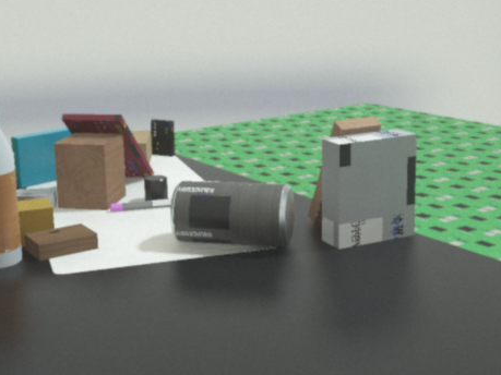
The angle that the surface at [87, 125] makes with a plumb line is 49 deg.
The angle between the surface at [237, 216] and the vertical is 12 deg.
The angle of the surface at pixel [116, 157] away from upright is 0 deg.
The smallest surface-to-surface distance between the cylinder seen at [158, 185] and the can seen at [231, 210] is 12 cm.
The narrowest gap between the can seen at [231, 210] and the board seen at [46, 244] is 8 cm.
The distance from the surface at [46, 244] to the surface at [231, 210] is 19 cm.
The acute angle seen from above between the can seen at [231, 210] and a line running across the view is 12 deg.
